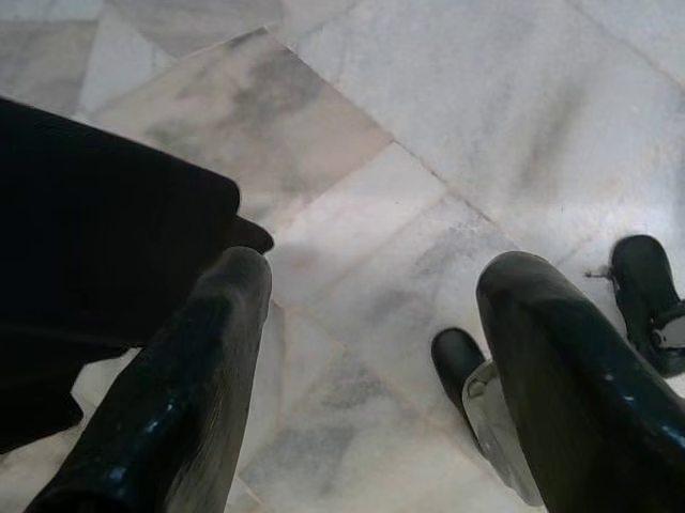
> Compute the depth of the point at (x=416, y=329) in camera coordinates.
approx. 58.8 centimetres
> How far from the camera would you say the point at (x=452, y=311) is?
approx. 58.3 centimetres
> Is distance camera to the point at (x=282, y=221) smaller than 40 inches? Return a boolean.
true
